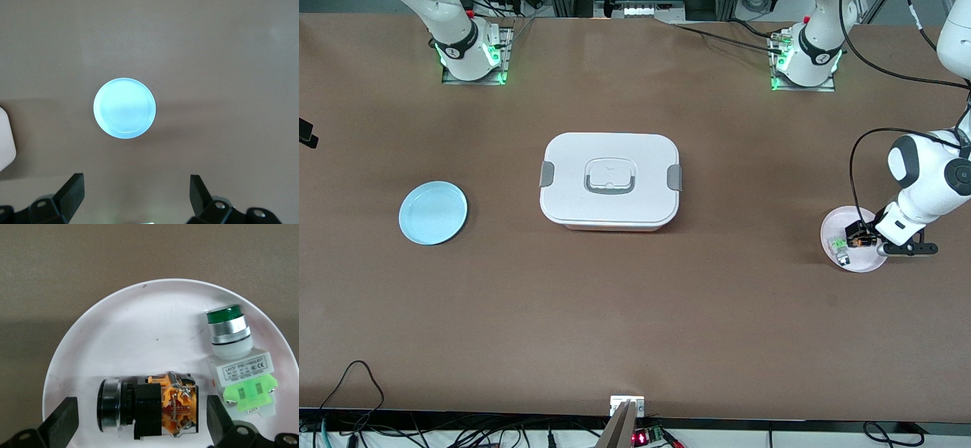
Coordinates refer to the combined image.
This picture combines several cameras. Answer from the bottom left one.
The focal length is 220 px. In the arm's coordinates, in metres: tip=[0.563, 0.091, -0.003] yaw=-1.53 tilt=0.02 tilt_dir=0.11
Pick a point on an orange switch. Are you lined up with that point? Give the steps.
Orange switch: at (155, 409)
Going straight down, the gripper lands at: (144, 401)
Error right in the image ≈ 0.009 m
Error up in the image ≈ 0.004 m
Image right, in the arm's axes = (cos(yaw), sin(yaw)) = (cos(-1.53), sin(-1.53)) = (0.041, -0.999)
Image up, in the arm's axes = (-sin(yaw), cos(yaw)) = (0.999, 0.041)
Move = error right · image right + error up · image up = 0.009 · (0.041, -0.999) + 0.004 · (0.999, 0.041) = (0.004, -0.009) m
Goal = tip + move = (0.563, 0.091) + (0.004, -0.009) = (0.567, 0.082) m
Length of the move = √(0.004² + (-0.009)²) = 0.010 m
Lined up (within 0.02 m)? 0.010 < 0.02, so yes
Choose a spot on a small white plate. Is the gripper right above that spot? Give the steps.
Small white plate: at (144, 321)
Going straight down, the gripper lands at: (144, 401)
Error right in the image ≈ 0.001 m
Error up in the image ≈ 0.060 m
Image right, in the arm's axes = (cos(yaw), sin(yaw)) = (cos(-1.53), sin(-1.53)) = (0.041, -0.999)
Image up, in the arm's axes = (-sin(yaw), cos(yaw)) = (0.999, 0.041)
Move = error right · image right + error up · image up = 0.001 · (0.041, -0.999) + 0.060 · (0.999, 0.041) = (0.060, 0.001) m
Goal = tip + move = (0.563, 0.091) + (0.060, 0.001) = (0.623, 0.092) m
Length of the move = √(0.060² + 0.001²) = 0.060 m
Lined up (within 0.02 m)? 0.060 ≥ 0.02, so no
